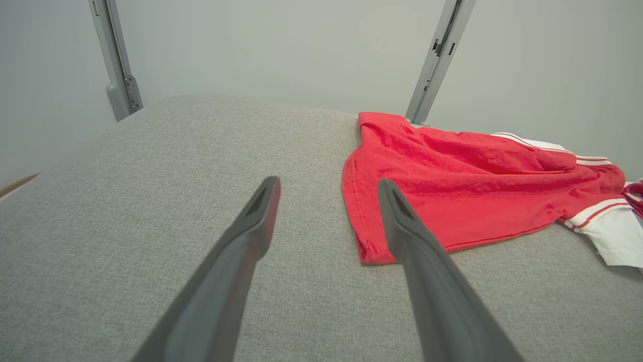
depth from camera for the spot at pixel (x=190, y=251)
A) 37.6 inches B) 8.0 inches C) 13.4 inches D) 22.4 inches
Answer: B)
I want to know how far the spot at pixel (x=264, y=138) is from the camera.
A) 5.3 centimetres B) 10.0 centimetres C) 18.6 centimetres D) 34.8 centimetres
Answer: D)
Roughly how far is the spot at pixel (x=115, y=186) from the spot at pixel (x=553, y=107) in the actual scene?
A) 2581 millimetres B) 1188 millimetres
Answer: B)
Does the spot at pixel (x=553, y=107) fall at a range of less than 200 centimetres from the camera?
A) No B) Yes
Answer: B)
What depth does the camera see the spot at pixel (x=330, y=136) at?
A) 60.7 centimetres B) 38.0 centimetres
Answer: B)
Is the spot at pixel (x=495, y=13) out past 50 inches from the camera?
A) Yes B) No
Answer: B)
